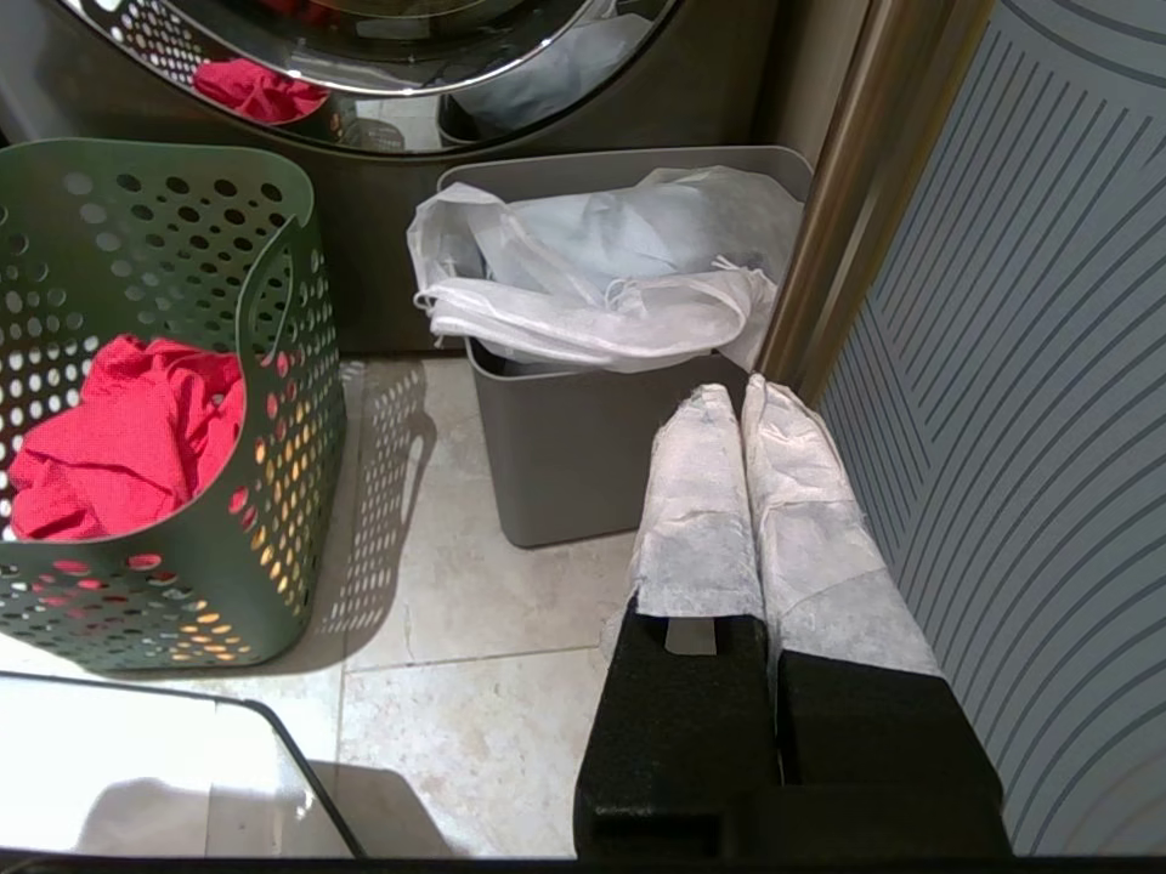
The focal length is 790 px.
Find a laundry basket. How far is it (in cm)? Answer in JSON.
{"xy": [84, 240], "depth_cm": 69.8}
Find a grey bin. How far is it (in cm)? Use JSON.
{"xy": [570, 423], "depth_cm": 64.0}
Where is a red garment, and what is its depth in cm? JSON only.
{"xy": [252, 89], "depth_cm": 65.3}
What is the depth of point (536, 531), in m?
0.788
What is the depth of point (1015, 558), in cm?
33.8
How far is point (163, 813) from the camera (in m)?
0.625
